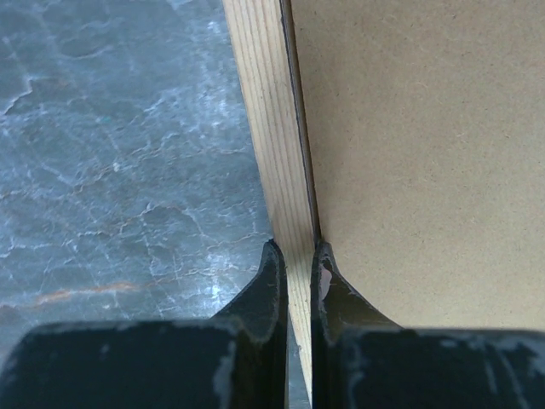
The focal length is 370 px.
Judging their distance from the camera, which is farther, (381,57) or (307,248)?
(307,248)

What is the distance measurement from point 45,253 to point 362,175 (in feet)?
0.474

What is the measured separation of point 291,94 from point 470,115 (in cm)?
6.3

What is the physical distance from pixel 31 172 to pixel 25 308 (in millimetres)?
82

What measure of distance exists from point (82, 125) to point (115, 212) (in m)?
0.038

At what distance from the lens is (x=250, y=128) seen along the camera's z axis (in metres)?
0.123

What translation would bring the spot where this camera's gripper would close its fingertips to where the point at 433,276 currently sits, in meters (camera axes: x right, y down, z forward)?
(0.059, 0.013, 0.009)

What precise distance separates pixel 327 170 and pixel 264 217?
1.36 inches

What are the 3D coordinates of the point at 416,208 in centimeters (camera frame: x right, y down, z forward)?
(5.7, 0.2, 14.1)

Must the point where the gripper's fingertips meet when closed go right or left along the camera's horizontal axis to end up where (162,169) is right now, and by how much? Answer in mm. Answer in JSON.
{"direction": "left", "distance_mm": 55}

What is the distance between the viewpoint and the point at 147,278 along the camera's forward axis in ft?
0.584

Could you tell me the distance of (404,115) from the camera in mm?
124

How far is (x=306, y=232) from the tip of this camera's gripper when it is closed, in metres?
0.014

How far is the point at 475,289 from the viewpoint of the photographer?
0.524 feet

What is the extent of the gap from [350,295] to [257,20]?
0.080 m

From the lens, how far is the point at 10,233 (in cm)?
17.0

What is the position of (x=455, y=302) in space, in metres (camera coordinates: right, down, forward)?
(0.086, 0.046, 0.166)

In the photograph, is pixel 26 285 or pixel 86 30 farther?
pixel 26 285

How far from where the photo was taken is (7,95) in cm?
13.7

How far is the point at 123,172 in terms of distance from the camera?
0.149m

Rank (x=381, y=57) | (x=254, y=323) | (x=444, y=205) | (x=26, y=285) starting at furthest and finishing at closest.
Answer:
(x=26, y=285), (x=444, y=205), (x=381, y=57), (x=254, y=323)

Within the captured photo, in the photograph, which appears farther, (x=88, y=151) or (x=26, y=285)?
(x=26, y=285)

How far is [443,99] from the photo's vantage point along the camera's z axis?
12.0cm

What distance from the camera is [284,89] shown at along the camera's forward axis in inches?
4.52

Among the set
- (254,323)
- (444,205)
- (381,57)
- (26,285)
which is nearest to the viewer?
(254,323)

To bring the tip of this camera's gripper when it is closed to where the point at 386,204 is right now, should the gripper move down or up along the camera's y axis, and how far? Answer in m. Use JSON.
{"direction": "up", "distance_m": 0.019}

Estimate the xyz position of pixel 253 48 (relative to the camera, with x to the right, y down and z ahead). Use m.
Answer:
(-0.005, -0.047, 0.111)
